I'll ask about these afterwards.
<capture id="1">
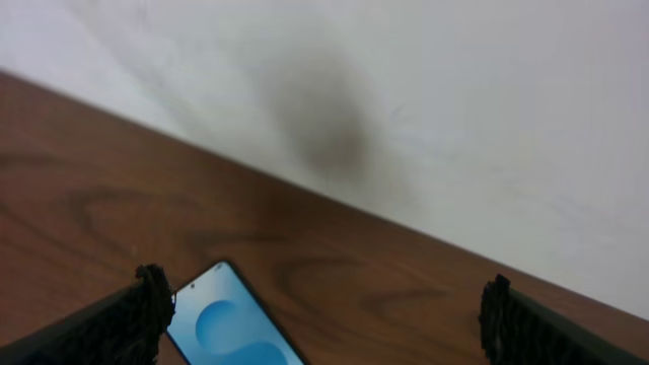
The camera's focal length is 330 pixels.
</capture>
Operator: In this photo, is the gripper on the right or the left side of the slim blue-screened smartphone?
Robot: right
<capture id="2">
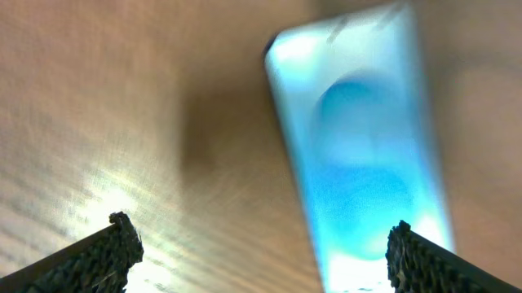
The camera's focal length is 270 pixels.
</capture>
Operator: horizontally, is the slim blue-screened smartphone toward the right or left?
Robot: right
